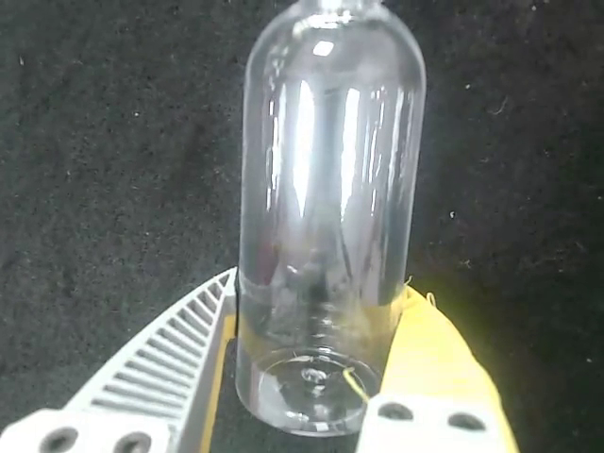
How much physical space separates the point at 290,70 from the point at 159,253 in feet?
0.265

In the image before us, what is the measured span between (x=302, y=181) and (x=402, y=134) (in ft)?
0.086

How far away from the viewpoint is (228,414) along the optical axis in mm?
143

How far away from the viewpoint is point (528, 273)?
0.425ft

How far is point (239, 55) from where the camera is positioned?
0.143 m

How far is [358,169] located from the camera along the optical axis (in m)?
0.098

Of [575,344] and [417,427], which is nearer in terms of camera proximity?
[417,427]

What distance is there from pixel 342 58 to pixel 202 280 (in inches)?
3.36

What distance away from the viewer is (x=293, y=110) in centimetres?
9.8

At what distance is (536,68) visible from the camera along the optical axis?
129 millimetres

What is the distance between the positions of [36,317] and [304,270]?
0.360 feet

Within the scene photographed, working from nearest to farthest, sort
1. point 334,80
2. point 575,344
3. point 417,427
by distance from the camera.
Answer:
point 417,427 → point 334,80 → point 575,344

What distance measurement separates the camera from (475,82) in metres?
0.132

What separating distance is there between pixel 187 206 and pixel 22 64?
81 millimetres

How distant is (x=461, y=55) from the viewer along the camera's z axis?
0.132 m

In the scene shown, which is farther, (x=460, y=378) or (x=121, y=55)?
(x=121, y=55)

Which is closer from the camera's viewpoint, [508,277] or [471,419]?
[471,419]

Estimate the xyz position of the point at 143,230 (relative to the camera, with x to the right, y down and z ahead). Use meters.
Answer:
(-0.050, 0.003, 0.148)

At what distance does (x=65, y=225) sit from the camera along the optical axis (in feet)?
0.501

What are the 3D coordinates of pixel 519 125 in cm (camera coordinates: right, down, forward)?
(6.9, -2.9, 13.0)

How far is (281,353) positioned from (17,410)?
4.49 inches

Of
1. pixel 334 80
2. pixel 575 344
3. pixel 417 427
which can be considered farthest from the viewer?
pixel 575 344

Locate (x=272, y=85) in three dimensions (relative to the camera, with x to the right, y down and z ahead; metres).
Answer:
(-0.004, -0.032, 0.100)
